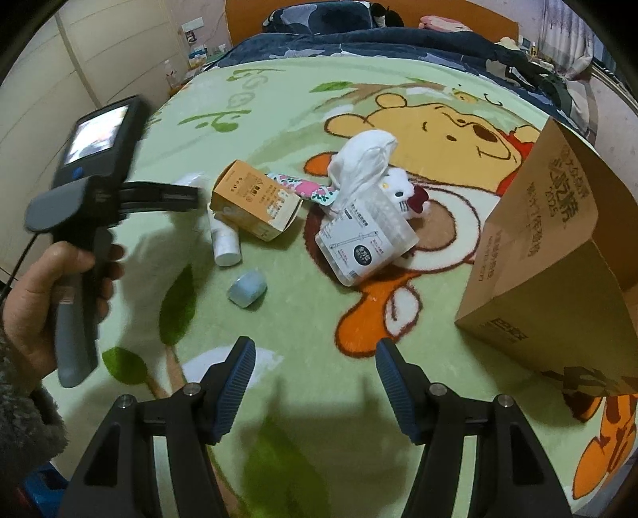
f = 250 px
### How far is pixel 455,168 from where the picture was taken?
Approximately 28.4 cm.

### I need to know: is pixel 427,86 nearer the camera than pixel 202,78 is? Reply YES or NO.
YES.

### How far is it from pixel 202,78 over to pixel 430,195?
Approximately 91.5 cm.

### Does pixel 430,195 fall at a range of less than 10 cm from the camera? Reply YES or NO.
NO.

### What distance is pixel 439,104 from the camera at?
Approximately 36.7 cm.

